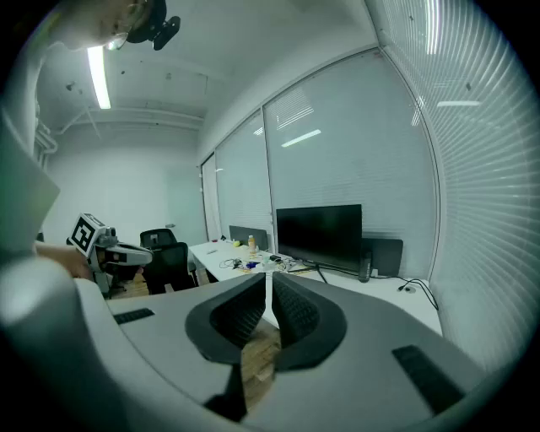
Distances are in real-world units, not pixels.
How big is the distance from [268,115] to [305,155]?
70.1 centimetres

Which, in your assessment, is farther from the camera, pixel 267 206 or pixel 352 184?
pixel 267 206

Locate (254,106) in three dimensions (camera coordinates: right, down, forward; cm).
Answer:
(-20.7, -135.8, 133.3)

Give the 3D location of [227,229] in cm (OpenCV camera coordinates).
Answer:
(-68.8, 24.3, 195.9)

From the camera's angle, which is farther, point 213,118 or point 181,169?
point 181,169

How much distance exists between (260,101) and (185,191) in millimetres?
2436

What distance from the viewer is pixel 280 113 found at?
3.505ft

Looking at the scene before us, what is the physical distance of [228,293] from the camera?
0.068m

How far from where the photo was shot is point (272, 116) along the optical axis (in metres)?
1.147

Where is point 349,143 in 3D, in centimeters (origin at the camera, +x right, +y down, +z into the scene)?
(53.0, -47.6, 71.3)

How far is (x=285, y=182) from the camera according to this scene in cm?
111.7

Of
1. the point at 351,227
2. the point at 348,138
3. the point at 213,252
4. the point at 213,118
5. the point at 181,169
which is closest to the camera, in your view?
the point at 351,227

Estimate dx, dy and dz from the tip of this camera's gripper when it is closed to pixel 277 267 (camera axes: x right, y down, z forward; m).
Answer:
(0.058, 0.369, 0.860)

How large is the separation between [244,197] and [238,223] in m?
0.372

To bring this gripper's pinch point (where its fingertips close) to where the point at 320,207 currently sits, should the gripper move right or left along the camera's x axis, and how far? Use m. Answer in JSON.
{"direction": "right", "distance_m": 0.304}

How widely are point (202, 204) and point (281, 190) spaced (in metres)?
2.392

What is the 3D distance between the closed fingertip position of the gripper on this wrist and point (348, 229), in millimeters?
663

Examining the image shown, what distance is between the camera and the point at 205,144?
244.2 cm

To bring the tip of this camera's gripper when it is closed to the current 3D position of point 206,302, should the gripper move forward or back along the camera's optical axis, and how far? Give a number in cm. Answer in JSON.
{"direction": "back", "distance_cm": 5.3}

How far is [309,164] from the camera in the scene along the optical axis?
94.0 centimetres

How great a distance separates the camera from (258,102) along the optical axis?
4.200ft

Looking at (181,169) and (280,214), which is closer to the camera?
(280,214)

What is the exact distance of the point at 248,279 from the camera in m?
0.092

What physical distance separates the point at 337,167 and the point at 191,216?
2968 millimetres

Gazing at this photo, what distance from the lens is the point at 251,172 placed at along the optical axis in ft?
4.661

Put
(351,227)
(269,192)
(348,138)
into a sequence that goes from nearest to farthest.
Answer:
(351,227) → (348,138) → (269,192)

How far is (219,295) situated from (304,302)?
4.9 centimetres
